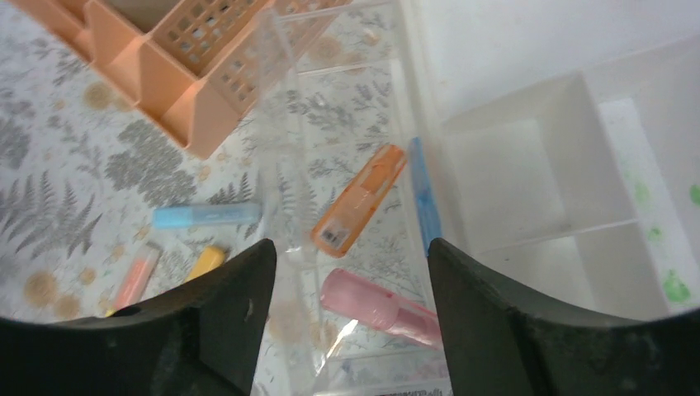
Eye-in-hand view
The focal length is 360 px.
Looking at the orange highlighter at (358,202), how wide is it, in inches?
Answer:
1.0
Estimate the camera's range to the pink highlighter at (376,305). Measure in inches.
Answer:
8.6
For this image, determine the depth of the orange highlighter at (358,202). Measure in inches.
Answer:
9.2
